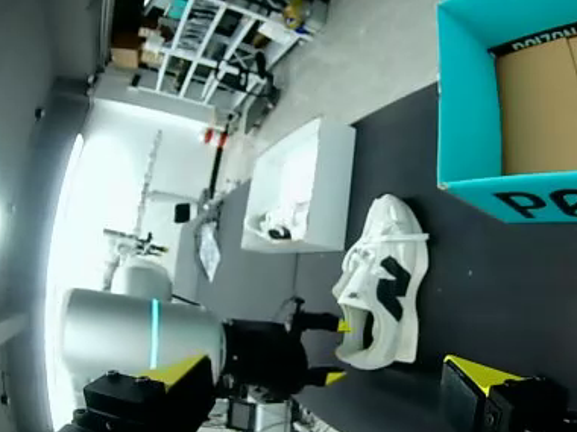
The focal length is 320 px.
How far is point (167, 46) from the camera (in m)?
3.144
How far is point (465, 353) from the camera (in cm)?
41.3
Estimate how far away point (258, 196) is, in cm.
95.5
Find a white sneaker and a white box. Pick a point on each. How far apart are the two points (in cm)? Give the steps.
White sneaker: pixel (384, 266), depth ≈ 47.9 cm
White box: pixel (287, 172), depth ≈ 97.4 cm
Gap across the image ≈ 33.8 cm
Depth gap = 97.4 - 47.9 = 49.5 cm
Distance = sqrt(gap across the image^2 + depth gap^2) = sqrt(33.8^2 + 49.5^2) = 59.9 cm
